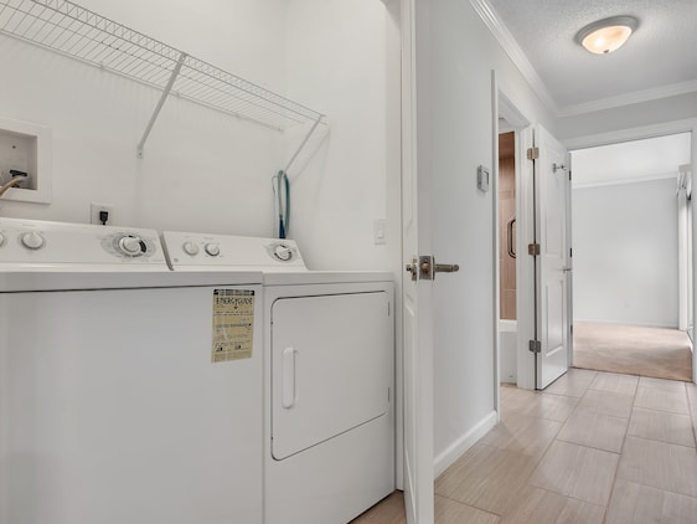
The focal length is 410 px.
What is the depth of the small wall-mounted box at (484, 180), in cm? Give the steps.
Endpoints: (483, 165), (483, 192)
Physical span ~ 15.0 cm
Span in pixels = 192 - 165 = 27 px
Distance = focal length * physical span / span in pixels = 410 * 15.0 / 27 = 227.8 cm
